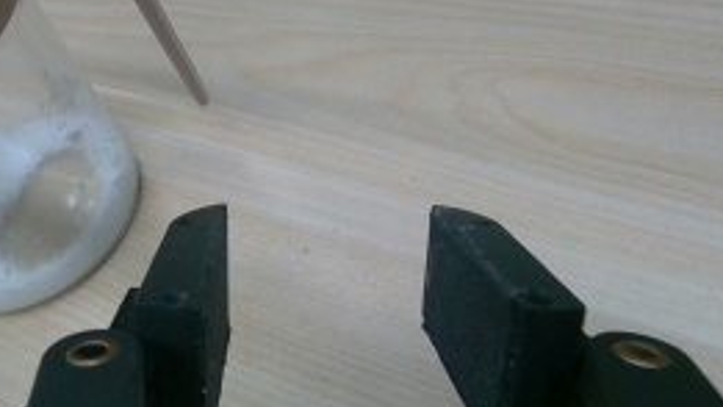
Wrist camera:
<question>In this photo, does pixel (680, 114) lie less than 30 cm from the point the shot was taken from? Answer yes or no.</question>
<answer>Yes</answer>
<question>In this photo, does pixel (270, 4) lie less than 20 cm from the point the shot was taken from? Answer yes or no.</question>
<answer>No</answer>
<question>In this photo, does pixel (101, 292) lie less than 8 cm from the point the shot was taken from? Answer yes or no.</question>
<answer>No</answer>
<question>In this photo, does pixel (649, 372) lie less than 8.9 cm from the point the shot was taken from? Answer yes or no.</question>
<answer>Yes</answer>
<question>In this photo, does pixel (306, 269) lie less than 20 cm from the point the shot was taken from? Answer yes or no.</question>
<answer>Yes</answer>
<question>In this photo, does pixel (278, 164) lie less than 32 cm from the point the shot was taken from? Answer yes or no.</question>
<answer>Yes</answer>
